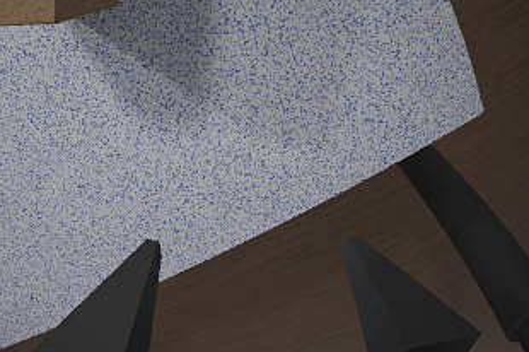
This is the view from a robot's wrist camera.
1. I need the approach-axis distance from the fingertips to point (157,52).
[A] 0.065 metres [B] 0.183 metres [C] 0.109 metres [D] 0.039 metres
[C]
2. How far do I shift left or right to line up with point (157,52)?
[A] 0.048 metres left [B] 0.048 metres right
[A]
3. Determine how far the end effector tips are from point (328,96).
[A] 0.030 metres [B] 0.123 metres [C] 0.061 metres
[B]
